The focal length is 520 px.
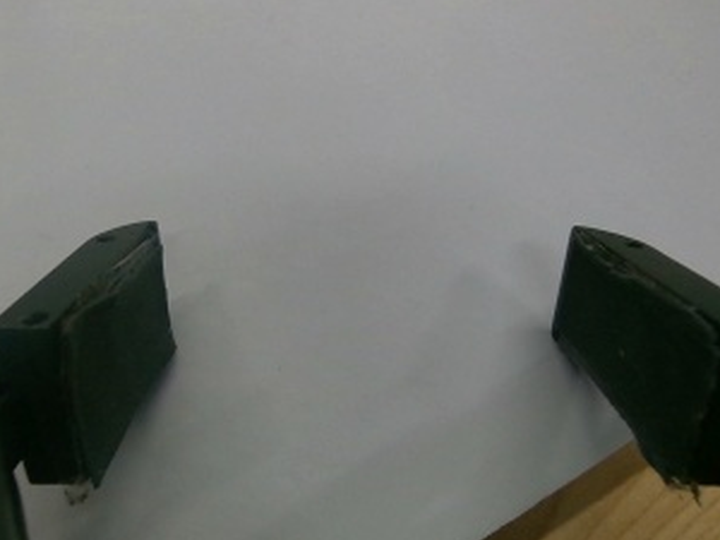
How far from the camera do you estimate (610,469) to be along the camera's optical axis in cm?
9.5

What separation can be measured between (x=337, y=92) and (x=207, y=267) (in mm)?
66

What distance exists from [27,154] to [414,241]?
0.10 metres

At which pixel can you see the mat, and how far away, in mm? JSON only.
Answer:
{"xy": [337, 162], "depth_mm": 132}

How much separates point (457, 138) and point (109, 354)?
10.3 centimetres

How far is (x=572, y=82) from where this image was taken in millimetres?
156

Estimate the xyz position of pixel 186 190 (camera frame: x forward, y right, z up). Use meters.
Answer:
(0.123, -0.042, 0.019)

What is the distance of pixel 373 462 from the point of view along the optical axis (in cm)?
9.2

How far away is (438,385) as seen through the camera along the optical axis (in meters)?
0.10

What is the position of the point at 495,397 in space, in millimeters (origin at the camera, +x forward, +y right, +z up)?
(100, 25, -24)

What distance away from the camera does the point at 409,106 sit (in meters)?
0.15

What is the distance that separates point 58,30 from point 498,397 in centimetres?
16.6

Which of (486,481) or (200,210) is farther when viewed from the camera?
(200,210)

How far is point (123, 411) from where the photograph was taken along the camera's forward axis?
73mm

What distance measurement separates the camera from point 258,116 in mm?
139

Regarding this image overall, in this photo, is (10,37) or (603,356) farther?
(10,37)

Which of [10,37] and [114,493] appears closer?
[114,493]

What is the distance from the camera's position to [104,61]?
5.86 inches
